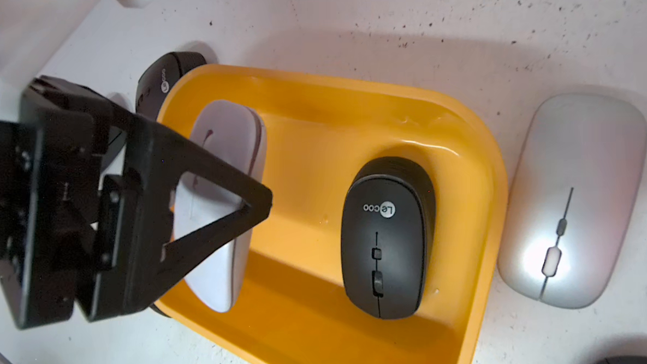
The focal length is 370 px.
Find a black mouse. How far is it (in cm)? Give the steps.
Location: (391, 200)
Opposite edges: (341, 230), (431, 243)
Apparent span = sqrt((431 - 341)**2 + (243 - 230)**2) = 91 px
Actual span ~ 6.0 cm
Depth = focal length * actual span / apparent span = 370 * 6.0 / 91 = 24.4 cm
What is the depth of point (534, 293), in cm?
20.8
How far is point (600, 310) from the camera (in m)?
0.208
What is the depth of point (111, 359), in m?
0.379
